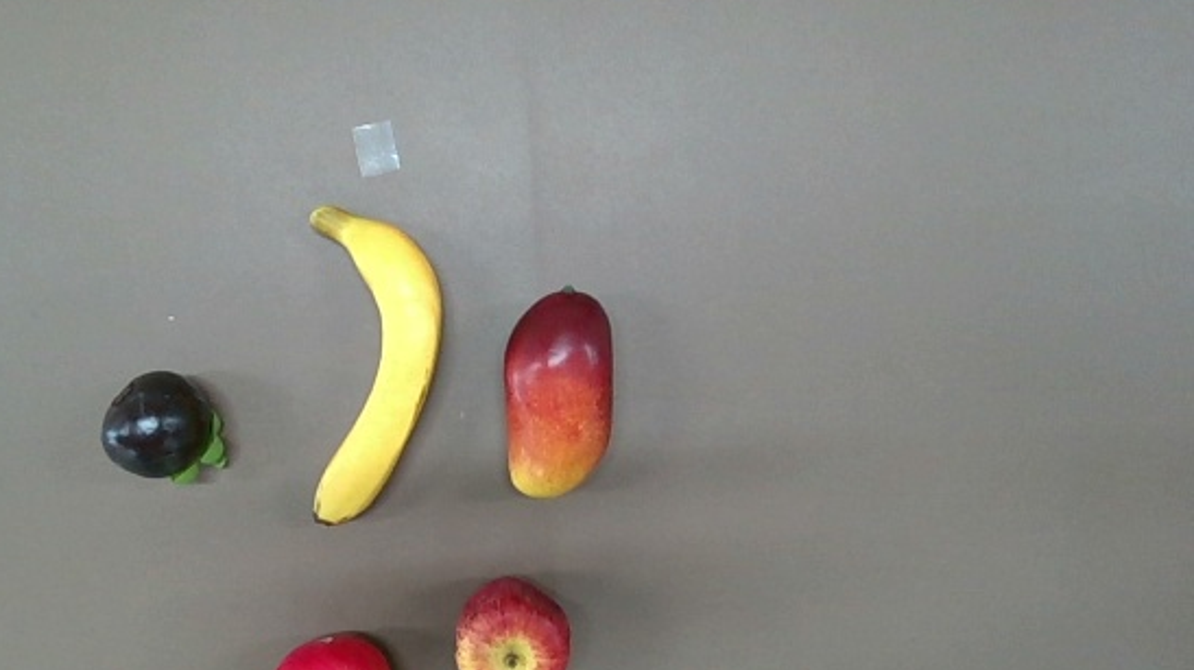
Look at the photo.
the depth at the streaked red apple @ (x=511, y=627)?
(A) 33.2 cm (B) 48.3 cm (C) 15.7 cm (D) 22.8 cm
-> B
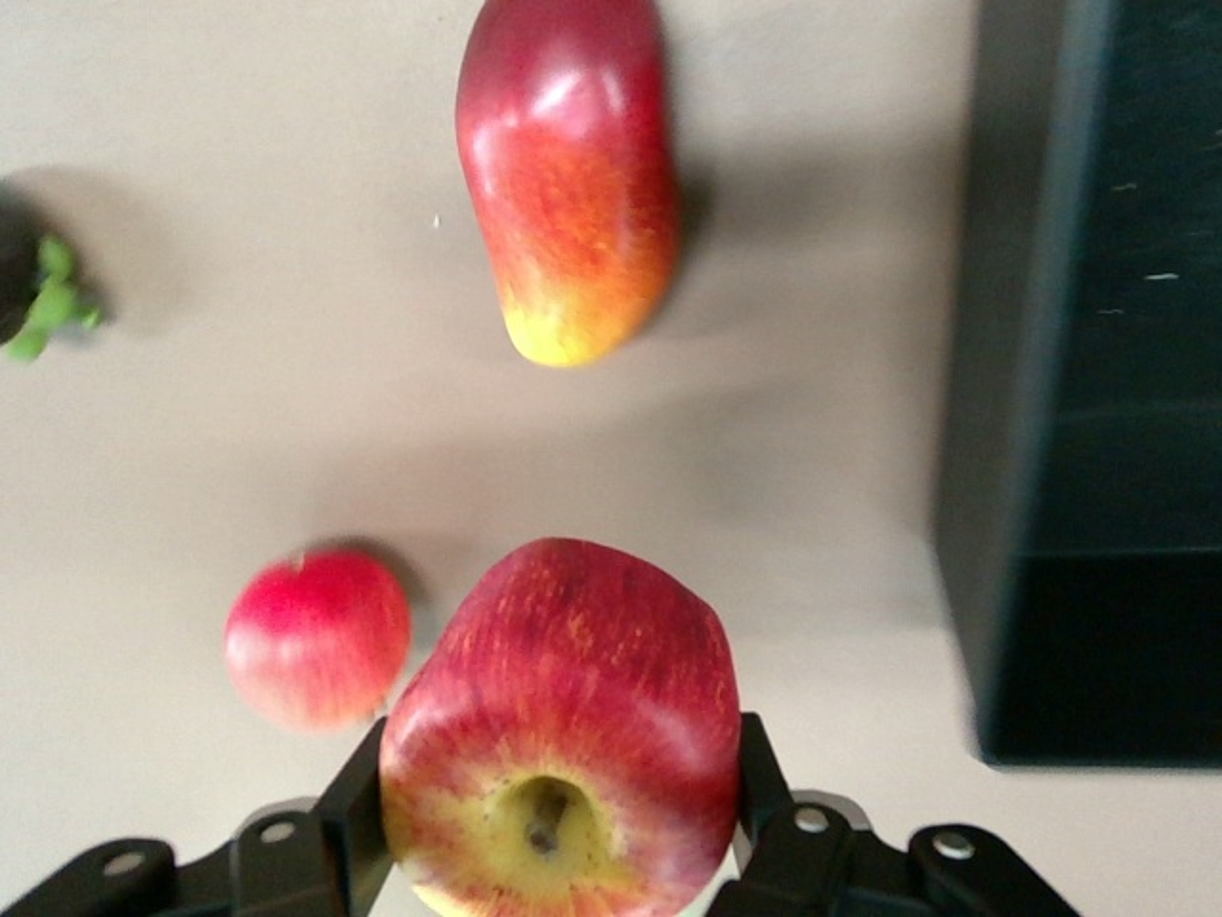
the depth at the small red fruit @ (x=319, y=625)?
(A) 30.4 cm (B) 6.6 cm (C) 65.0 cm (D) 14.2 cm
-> A
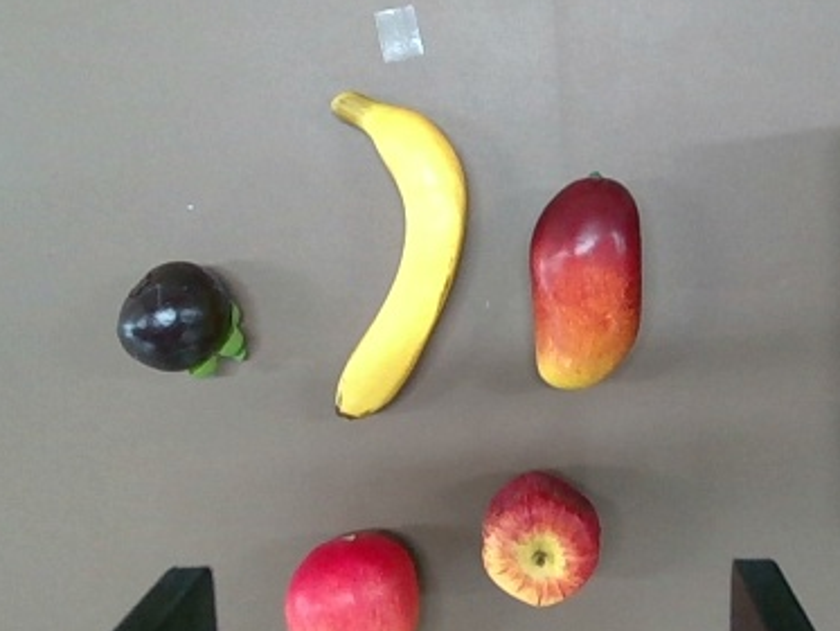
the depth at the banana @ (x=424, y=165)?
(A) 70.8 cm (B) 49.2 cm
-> B
